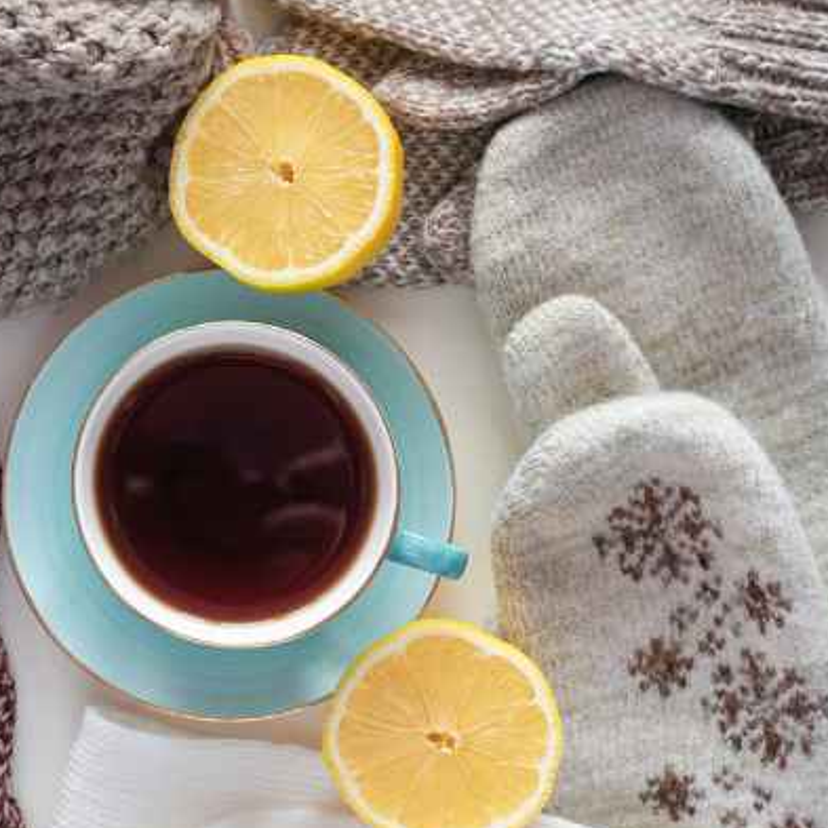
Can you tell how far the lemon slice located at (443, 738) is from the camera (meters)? About 0.549 meters from the camera.
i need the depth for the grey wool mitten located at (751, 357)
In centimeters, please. I'd say 58.2 centimeters.
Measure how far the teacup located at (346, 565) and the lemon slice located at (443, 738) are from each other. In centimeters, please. Straight line: 5.8 centimeters.
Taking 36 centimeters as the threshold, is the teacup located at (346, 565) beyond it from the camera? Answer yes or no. yes
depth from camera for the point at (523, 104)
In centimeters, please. 57.6 centimeters, roughly.
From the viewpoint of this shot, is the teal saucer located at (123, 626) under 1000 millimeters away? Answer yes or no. yes
